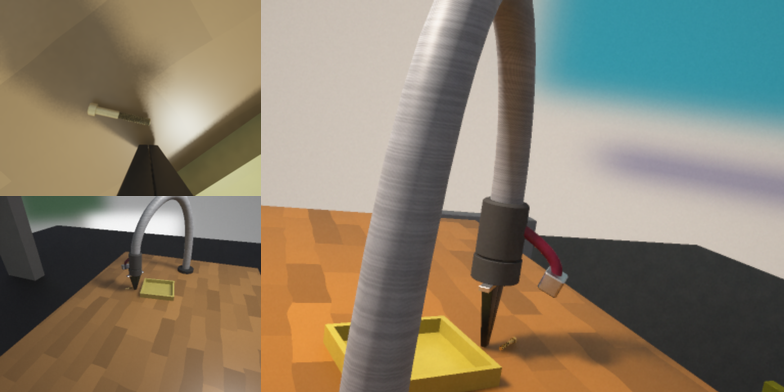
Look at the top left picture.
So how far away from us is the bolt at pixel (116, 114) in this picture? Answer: Approximately 0.089 metres.
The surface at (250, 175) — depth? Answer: I'd say 0.106 metres.
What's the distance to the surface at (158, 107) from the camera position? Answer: Roughly 0.093 metres from the viewpoint.
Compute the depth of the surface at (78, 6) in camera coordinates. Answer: Roughly 0.076 metres from the viewpoint.
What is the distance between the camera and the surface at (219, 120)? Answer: Depth: 0.096 metres.
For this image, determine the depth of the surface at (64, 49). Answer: 0.083 metres from the camera.
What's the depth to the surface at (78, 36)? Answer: Looks like 0.081 metres.
